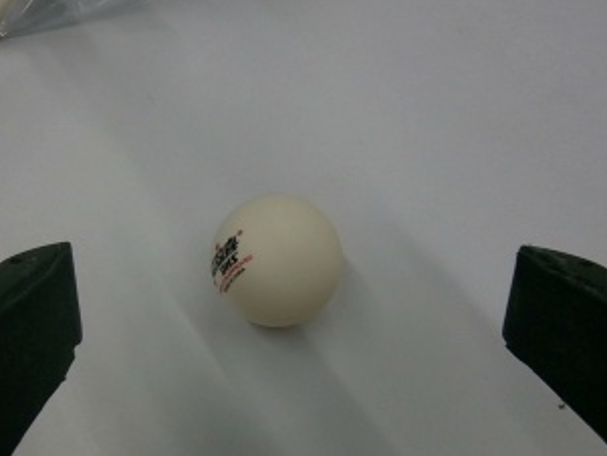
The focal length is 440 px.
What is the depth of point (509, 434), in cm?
13.2
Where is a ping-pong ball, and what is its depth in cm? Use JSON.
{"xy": [277, 243], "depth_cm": 11.6}
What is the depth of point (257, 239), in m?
0.117
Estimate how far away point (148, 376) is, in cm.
13.3
